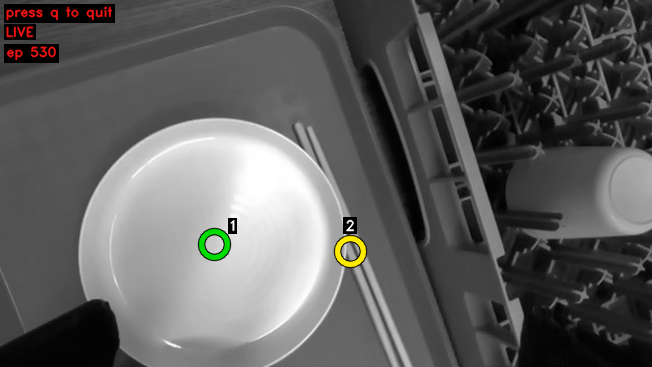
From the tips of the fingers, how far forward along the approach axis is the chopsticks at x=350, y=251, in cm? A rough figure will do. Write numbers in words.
twenty-one centimetres

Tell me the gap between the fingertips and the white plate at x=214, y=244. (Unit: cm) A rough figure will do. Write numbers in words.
twenty-four centimetres

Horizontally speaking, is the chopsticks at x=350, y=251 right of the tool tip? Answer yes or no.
yes

